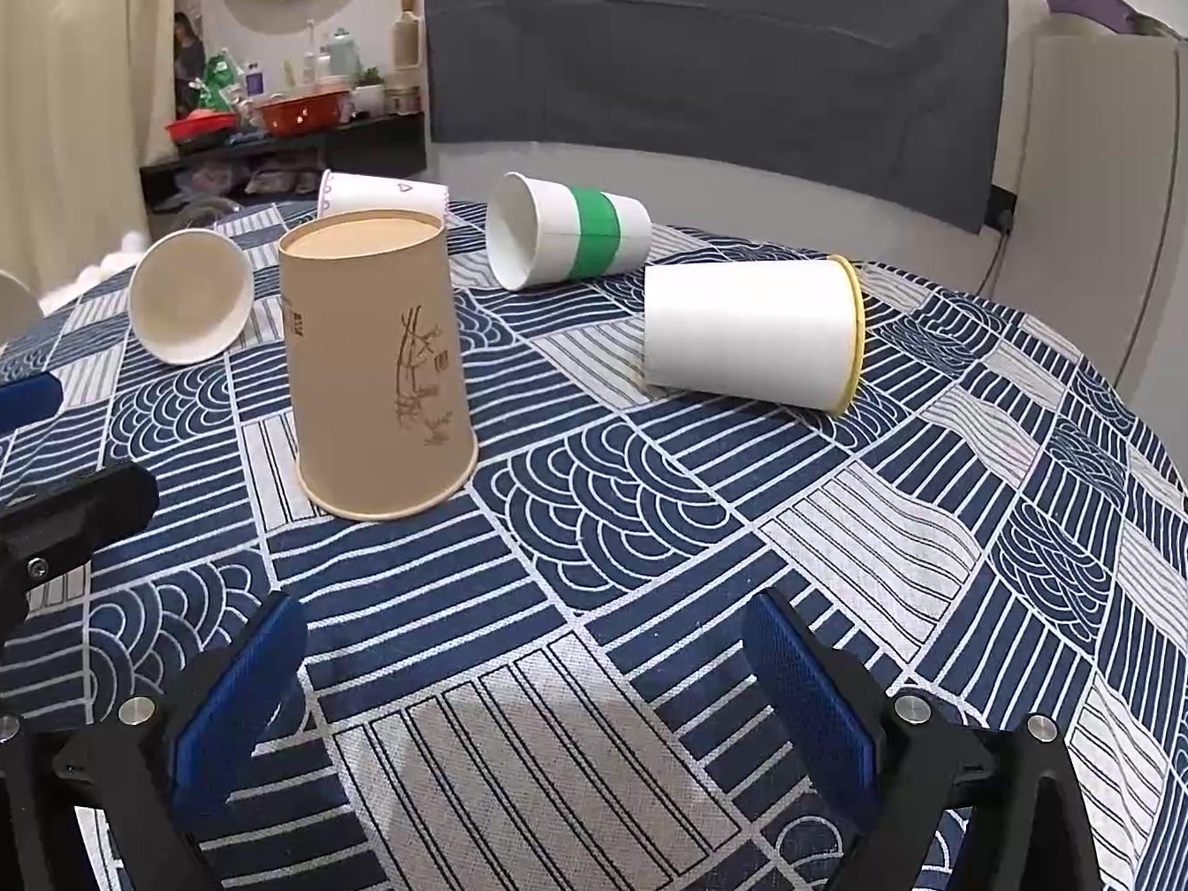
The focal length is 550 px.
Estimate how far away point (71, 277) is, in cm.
83.0
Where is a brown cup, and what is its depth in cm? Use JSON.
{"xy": [388, 443], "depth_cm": 16.3}
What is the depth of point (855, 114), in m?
0.70
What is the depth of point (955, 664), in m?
0.12
